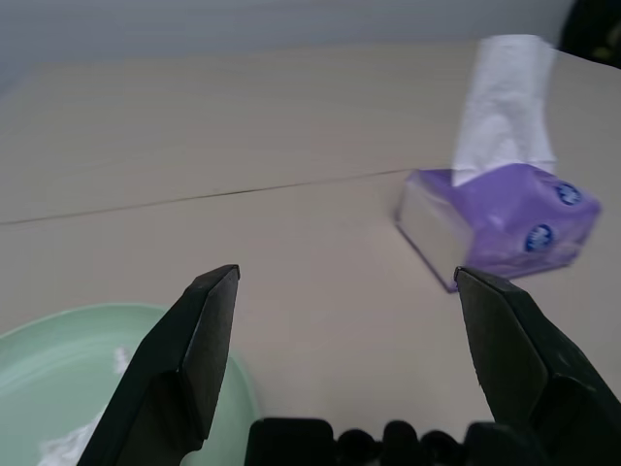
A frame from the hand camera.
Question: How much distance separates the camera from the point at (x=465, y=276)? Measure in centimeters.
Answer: 11.3 centimeters

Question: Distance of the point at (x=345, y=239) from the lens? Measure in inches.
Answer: 13.3 inches

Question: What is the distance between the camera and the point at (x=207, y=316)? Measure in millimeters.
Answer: 91 millimeters

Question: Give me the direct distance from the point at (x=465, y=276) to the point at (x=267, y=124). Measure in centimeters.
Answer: 45.1 centimeters

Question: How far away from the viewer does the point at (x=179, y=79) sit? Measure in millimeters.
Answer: 668 millimeters

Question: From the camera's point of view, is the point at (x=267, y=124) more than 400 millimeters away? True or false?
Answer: True

